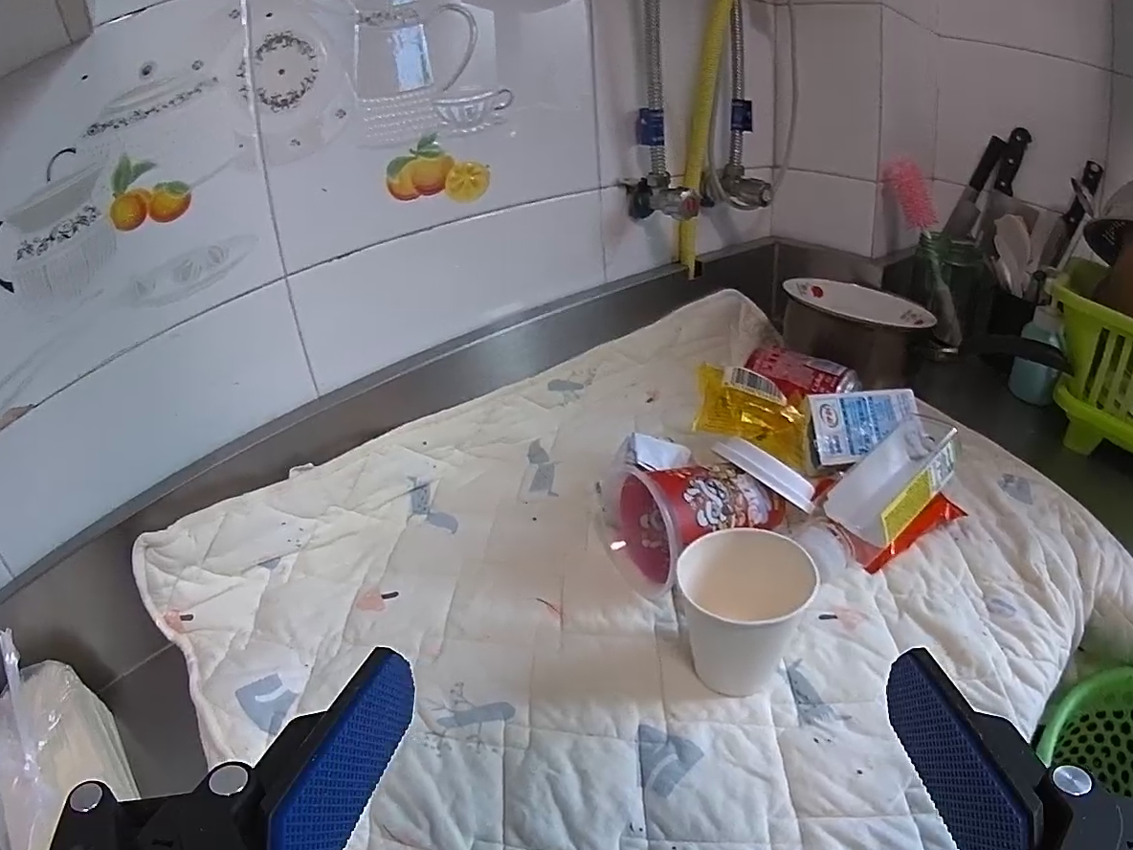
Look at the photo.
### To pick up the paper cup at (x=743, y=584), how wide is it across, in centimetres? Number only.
6.9

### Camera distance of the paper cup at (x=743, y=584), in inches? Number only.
13.0

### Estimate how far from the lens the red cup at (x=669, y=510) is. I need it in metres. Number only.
0.362

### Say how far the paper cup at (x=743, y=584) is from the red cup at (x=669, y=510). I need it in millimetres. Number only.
66

